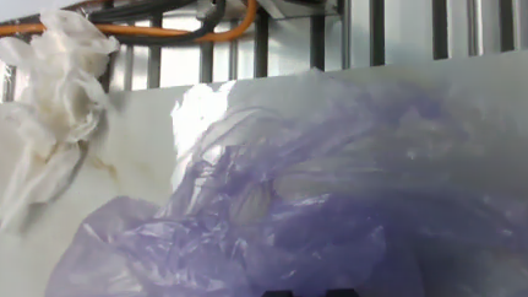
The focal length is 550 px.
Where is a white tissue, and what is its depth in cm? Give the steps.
Location: (63, 102)
Endpoints: (54, 11), (60, 193)
Size in pixels = sqrt((60 - 54)^2 + (193 - 11)^2) = 182 px
Actual size ≈ 12.7 cm
Depth = focal length * actual size / size in pixels = 550 * 12.7 / 182 = 38.4 cm
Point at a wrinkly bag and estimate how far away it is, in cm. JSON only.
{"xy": [392, 196], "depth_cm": 30.5}
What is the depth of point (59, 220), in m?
0.39
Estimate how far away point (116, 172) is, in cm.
38.4
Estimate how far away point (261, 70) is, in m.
0.37
